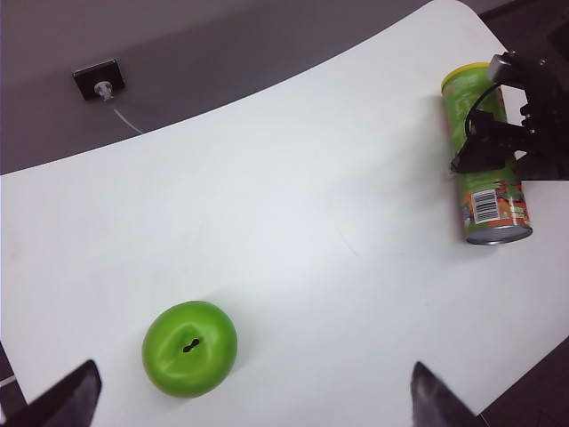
more remote of the apple near (189,347) and the can near (487,189): can
point (343,334) or point (164,387) nearer camera: point (164,387)
estimated depth of point (303,336) (inches): 16.4
point (137,366) depth value (inches): 15.1
estimated 3D distance, the can near (487,189) to point (164,387) (inches): 14.5
